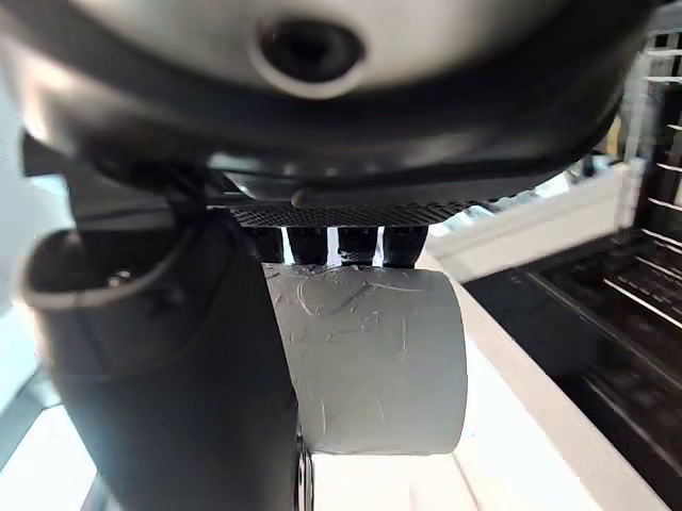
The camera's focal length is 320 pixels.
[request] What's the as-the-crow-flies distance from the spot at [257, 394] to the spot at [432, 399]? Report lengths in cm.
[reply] 6.1
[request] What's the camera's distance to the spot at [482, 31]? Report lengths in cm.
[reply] 3.9
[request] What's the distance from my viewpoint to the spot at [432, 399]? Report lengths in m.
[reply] 0.099
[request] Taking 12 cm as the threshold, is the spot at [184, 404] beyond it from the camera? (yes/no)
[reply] No
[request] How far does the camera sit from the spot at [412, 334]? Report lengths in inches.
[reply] 4.1
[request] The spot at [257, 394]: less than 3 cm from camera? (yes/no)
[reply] No
